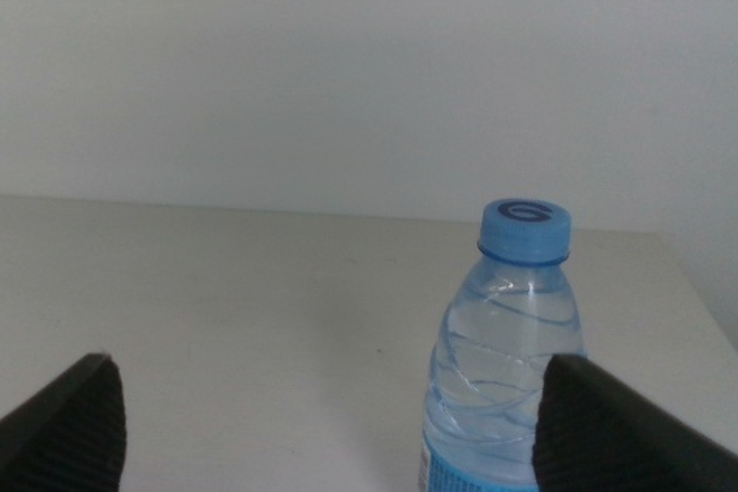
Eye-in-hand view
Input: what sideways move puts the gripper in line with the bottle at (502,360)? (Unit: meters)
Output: I'd say 0.067 m right.
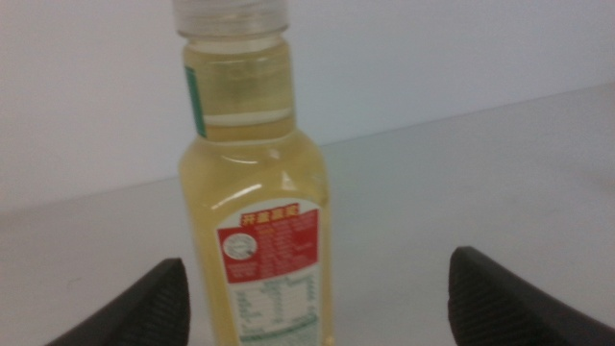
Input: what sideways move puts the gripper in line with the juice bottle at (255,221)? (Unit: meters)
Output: I'd say 0.025 m left.
